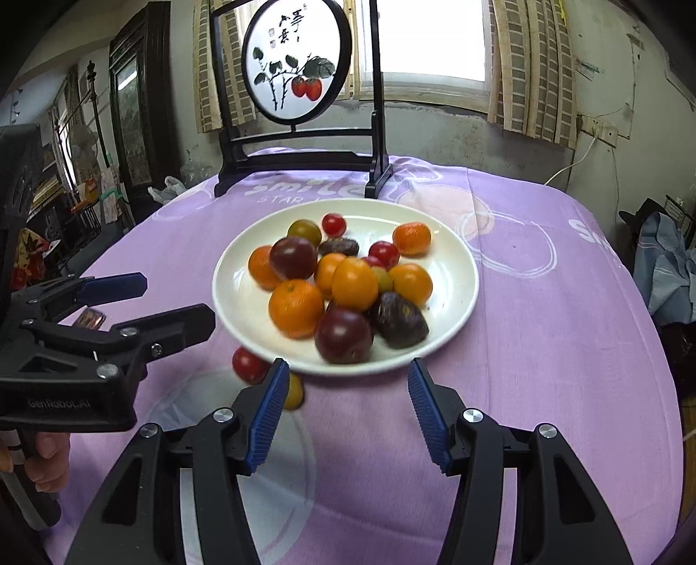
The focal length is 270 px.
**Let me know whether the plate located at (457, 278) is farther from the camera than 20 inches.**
Nope

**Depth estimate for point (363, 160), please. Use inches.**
About 17.3 inches

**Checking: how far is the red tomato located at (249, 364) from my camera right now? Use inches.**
About 7.1 inches

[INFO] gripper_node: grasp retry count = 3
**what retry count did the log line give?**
3 retries

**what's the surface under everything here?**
a table with a purple printed tablecloth

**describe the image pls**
A gripper's jaws point at a white plate of mixed fruit on a purple-covered table, with another black gripper at the left and a round painted panel on a dark stand behind.

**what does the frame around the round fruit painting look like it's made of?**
It looks like dark-stained or black-painted wood.

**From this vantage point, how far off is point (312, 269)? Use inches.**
About 8.6 inches

